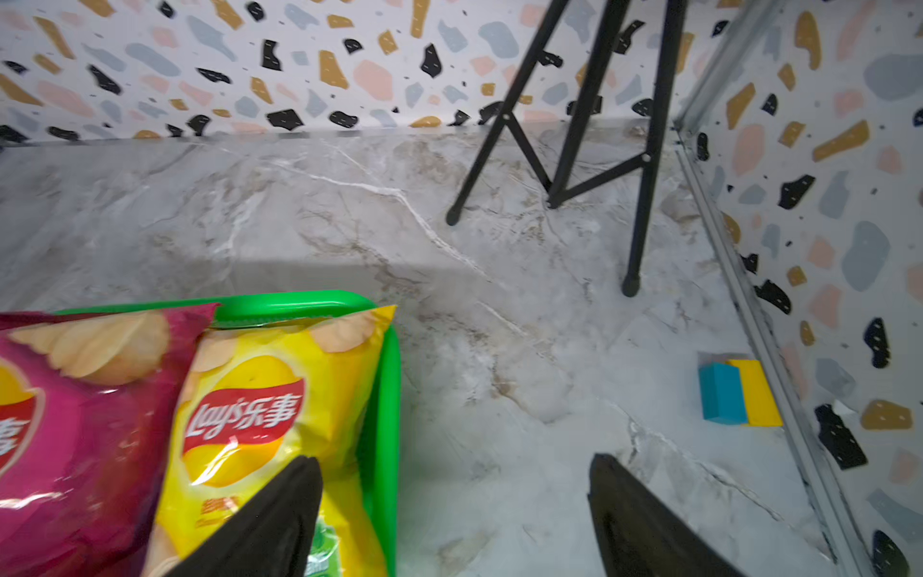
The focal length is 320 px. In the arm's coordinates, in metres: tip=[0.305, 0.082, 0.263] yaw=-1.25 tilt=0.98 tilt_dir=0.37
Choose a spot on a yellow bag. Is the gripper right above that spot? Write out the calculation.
Yellow bag: pixel (277, 389)
Spot straight below the gripper: (472, 478)
Offset right in the picture ≈ -0.121 m
Offset up in the picture ≈ 0.044 m
Picture right, in the arm's axes = (cos(yaw), sin(yaw)) = (cos(-1.25), sin(-1.25)) = (0.315, -0.949)
Picture up, in the arm's axes = (-sin(yaw), cos(yaw)) = (0.949, 0.315)
Move = offset right · picture right + offset up · picture up = -0.121 · (0.315, -0.949) + 0.044 · (0.949, 0.315) = (0.004, 0.129) m
Target = tip + move = (0.305, 0.082) + (0.004, 0.129) = (0.309, 0.211) m
Distance to move = √(0.004² + 0.129²) = 0.129 m
Lined up (within 0.02 m)? 0.129 ≥ 0.02, so no
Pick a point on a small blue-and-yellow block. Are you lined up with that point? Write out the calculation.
Small blue-and-yellow block: pixel (719, 377)
Spot straight below the gripper: (472, 478)
Offset right in the picture ≈ 0.243 m
Offset up in the picture ≈ 0.082 m
Picture right, in the arm's axes = (cos(yaw), sin(yaw)) = (cos(-1.25), sin(-1.25)) = (0.315, -0.949)
Picture up, in the arm's axes = (-sin(yaw), cos(yaw)) = (0.949, 0.315)
Move = offset right · picture right + offset up · picture up = 0.243 · (0.315, -0.949) + 0.082 · (0.949, 0.315) = (0.154, -0.205) m
Target = tip + move = (0.305, 0.082) + (0.154, -0.205) = (0.459, -0.123) m
Distance to move = √(0.154² + (-0.205)²) = 0.256 m
Lined up (within 0.02 m)? 0.256 ≥ 0.02, so no
